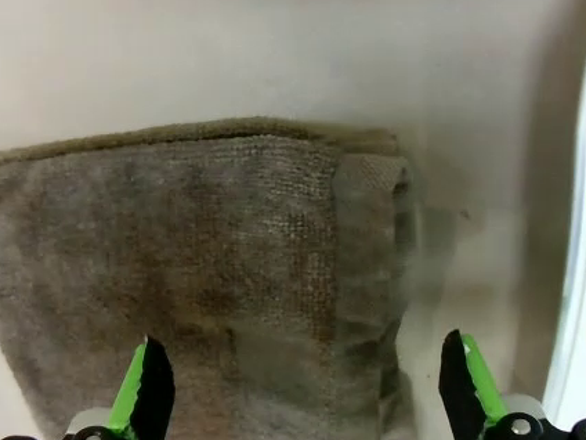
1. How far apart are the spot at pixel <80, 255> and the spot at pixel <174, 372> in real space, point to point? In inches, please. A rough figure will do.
About 2 inches.
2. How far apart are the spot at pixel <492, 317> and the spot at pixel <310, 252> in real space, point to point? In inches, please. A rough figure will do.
About 3 inches.
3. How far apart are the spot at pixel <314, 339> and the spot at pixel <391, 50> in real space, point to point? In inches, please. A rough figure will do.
About 4 inches.
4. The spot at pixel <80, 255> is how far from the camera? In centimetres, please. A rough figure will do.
Close to 16 centimetres.
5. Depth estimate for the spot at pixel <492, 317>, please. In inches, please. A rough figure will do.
About 6 inches from the camera.
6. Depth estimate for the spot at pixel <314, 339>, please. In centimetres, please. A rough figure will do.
Looks like 15 centimetres.
